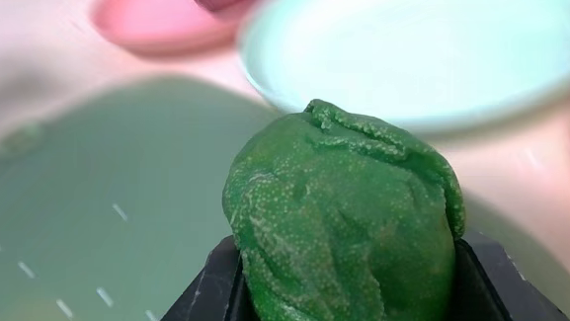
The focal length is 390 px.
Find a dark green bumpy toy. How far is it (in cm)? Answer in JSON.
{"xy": [345, 212], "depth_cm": 6.6}
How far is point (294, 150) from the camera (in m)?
0.077
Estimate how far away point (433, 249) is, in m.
0.070
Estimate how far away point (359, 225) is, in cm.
6.5
